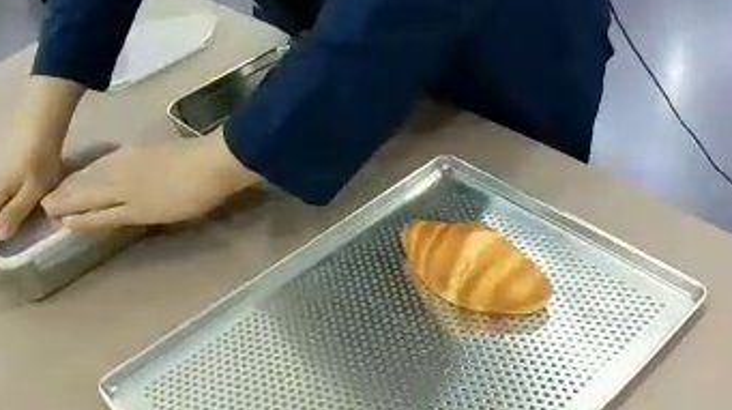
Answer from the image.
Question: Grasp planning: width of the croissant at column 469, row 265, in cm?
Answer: Maybe 6.5 cm.

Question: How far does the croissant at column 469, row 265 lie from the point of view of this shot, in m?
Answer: Close to 0.606 m.

